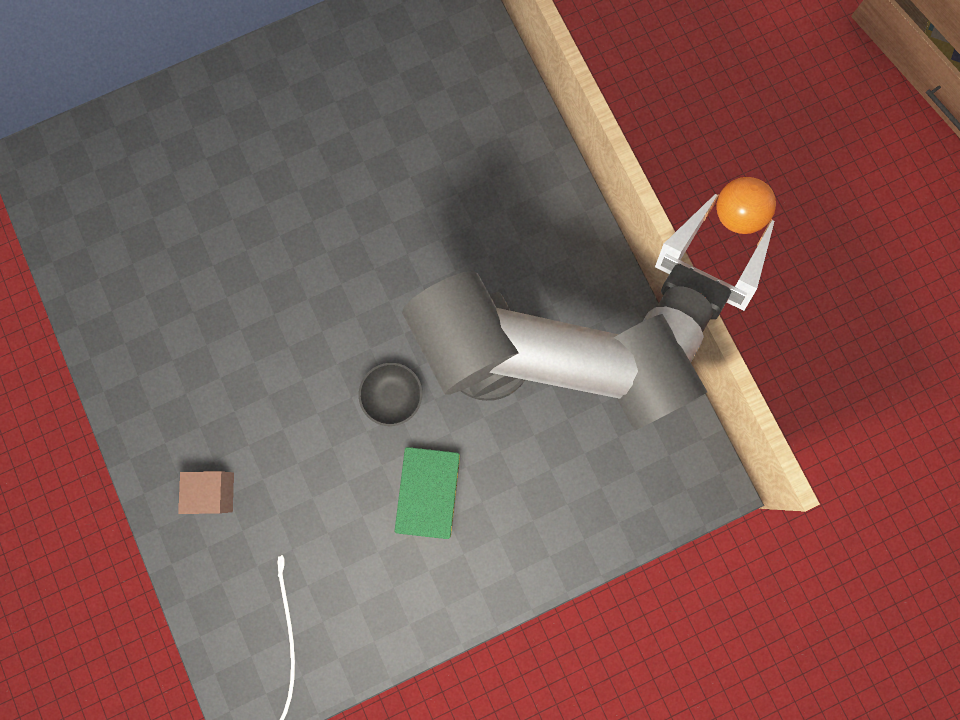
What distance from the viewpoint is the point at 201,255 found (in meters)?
1.13

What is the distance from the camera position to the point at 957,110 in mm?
1903

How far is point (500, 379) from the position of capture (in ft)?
3.17

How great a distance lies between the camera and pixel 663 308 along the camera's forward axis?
913mm

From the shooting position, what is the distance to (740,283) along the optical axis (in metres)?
0.94

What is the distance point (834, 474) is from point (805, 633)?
36.0 centimetres

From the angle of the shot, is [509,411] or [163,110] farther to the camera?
[163,110]

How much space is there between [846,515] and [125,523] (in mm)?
1641

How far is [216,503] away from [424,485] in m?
0.27

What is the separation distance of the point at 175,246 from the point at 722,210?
746 mm

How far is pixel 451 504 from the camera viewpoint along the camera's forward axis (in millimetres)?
1041

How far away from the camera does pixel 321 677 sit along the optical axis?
40.72 inches

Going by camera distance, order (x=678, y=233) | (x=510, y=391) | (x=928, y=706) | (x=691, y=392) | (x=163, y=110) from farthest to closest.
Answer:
(x=928, y=706) → (x=163, y=110) → (x=510, y=391) → (x=678, y=233) → (x=691, y=392)

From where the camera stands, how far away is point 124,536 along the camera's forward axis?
71.65 inches

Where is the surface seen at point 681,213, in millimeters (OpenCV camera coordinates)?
(487, -354, 1934)

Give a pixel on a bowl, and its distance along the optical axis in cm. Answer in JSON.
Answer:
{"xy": [390, 394], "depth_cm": 108.9}

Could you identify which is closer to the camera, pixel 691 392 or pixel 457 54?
pixel 691 392

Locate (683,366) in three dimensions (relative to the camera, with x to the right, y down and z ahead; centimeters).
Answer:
(22.1, 0.7, 86.8)
